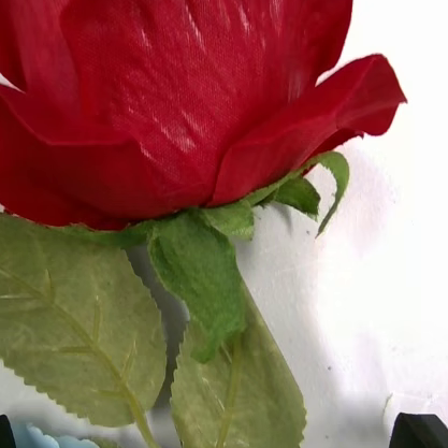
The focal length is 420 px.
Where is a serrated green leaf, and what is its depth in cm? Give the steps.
Position in the image: (84, 327)
Endpoints: (24, 379), (69, 236)
Size in pixels = sqrt((69 - 24)**2 + (379 - 236)**2) = 150 px
True size ~ 3.7 cm
Depth = focal length * true size / size in pixels = 420 * 3.7 / 150 = 10.4 cm
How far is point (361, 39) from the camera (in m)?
0.126
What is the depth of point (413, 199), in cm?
11.9
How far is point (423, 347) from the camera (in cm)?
11.3
